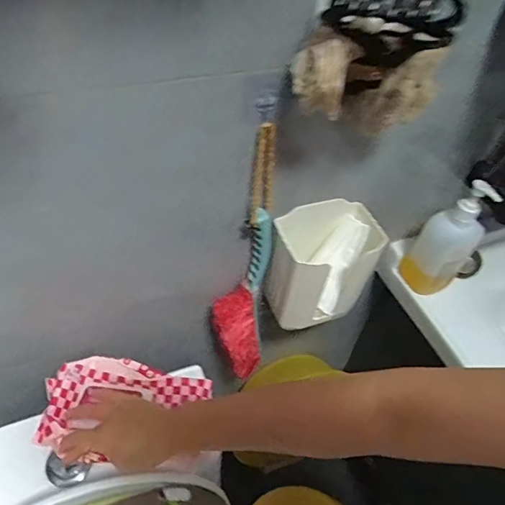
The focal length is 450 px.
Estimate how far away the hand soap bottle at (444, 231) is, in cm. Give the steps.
Edge pixels: (490, 185), (410, 289)
Physical size ≈ 20.7 cm
Size in the image = √((490 − 410)² + (289 − 185)²) = 131 px
Depth = focal length × physical size / size in the image = 450 × 20.7 / 131 = 71.1 cm
